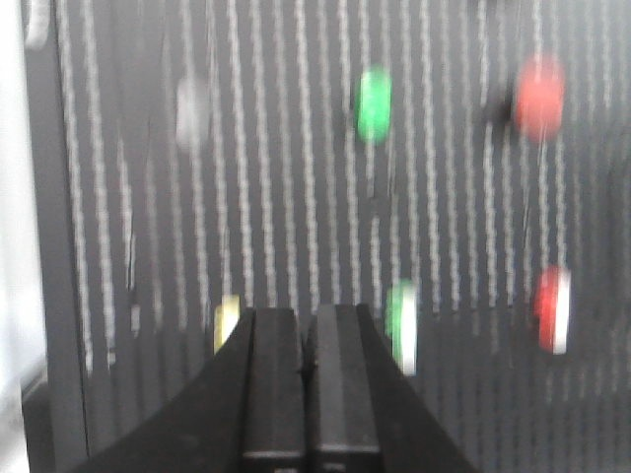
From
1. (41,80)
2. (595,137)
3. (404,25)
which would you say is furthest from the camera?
(595,137)

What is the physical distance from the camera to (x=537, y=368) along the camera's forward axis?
39.8 centimetres

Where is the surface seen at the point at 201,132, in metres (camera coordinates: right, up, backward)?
(-0.073, 0.057, -0.343)

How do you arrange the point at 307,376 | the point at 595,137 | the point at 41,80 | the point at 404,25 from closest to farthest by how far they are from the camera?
the point at 307,376 → the point at 41,80 → the point at 404,25 → the point at 595,137

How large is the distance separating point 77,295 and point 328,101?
8.75 inches

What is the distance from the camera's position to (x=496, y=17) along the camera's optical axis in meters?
0.385

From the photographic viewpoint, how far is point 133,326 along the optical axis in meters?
0.339

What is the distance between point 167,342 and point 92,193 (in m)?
0.115

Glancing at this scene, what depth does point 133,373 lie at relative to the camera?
340 mm

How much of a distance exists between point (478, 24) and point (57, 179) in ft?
1.082

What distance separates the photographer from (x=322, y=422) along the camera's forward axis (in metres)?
0.077

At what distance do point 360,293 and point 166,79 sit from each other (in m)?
0.208

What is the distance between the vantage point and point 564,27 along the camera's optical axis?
396 millimetres

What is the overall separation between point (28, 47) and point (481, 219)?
34.4 centimetres

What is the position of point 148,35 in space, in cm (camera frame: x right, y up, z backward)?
(-10.7, 12.1, -33.4)

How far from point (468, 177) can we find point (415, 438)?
1.103 ft

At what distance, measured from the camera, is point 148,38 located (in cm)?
33.4

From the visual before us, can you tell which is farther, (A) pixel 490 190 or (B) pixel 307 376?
(A) pixel 490 190

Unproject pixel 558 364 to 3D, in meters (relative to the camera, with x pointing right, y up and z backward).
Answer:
(0.208, -0.124, -0.402)

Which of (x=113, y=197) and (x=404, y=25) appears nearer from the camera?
(x=113, y=197)

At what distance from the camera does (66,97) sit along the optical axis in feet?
1.066

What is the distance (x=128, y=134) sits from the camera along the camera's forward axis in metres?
0.334

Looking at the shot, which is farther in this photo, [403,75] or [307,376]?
[403,75]
